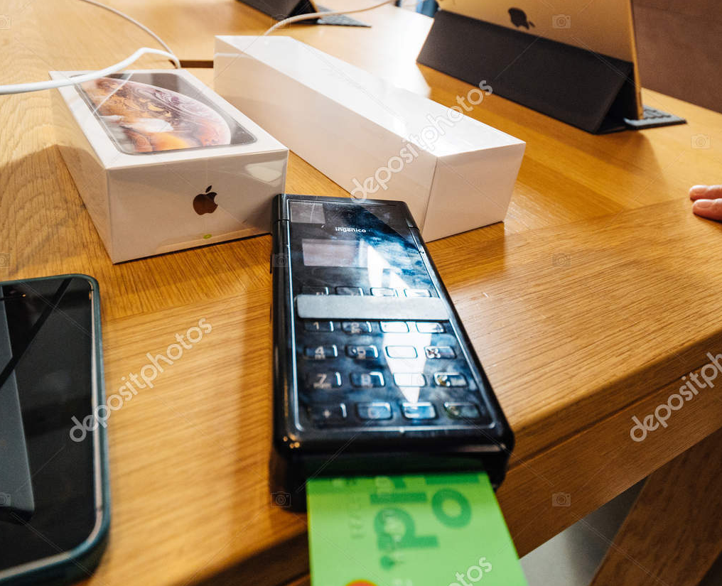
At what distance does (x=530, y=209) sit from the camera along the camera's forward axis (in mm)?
521

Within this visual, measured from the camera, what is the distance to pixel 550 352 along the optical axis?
0.35 meters

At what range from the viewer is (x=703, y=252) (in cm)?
49

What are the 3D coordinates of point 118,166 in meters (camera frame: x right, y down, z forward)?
(-0.15, -0.08, 0.33)

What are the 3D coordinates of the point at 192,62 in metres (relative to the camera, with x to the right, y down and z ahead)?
(-0.23, -0.32, 0.74)

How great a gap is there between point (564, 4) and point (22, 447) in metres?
0.71

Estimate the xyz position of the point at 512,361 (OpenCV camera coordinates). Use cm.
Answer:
(9, 4, 34)

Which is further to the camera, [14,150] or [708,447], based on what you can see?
[708,447]

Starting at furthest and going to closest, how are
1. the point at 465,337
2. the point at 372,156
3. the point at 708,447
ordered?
the point at 708,447, the point at 372,156, the point at 465,337

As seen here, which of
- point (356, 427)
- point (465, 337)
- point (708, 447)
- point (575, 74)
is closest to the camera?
point (356, 427)

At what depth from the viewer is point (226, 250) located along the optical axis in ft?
1.33

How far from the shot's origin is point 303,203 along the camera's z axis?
40 centimetres

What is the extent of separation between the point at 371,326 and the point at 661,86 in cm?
220

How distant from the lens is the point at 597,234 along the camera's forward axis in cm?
49

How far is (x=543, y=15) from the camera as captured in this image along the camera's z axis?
0.70 meters

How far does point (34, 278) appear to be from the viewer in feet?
1.09

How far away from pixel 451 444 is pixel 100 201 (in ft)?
0.88

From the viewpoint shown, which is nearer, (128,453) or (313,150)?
(128,453)

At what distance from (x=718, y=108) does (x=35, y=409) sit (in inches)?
88.0

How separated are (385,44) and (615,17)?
1.66 ft

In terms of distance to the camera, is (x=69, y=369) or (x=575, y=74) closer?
(x=69, y=369)

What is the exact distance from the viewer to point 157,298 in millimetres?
350

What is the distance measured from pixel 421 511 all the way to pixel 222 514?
82 mm
